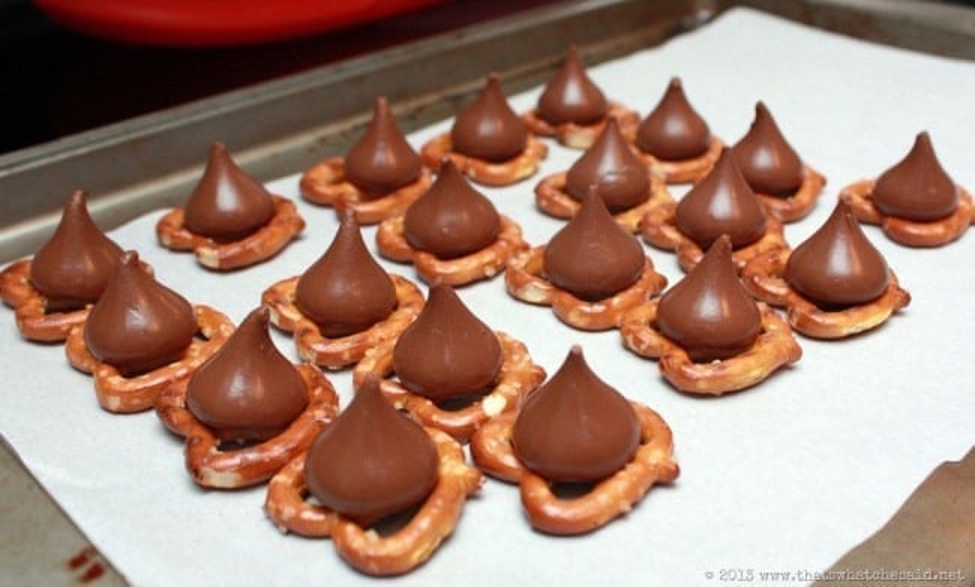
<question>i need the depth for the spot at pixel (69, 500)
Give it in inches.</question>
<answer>About 11.7 inches</answer>
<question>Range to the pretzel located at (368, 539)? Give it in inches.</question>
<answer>About 11.1 inches</answer>
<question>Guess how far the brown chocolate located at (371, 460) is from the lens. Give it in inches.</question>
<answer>About 11.2 inches</answer>
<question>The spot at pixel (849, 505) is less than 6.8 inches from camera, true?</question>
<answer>No</answer>
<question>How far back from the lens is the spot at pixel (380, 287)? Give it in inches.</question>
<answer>About 13.5 inches</answer>
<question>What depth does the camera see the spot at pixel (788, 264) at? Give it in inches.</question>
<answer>About 14.0 inches</answer>
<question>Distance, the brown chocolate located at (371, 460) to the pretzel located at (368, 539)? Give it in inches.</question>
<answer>About 0.5 inches</answer>
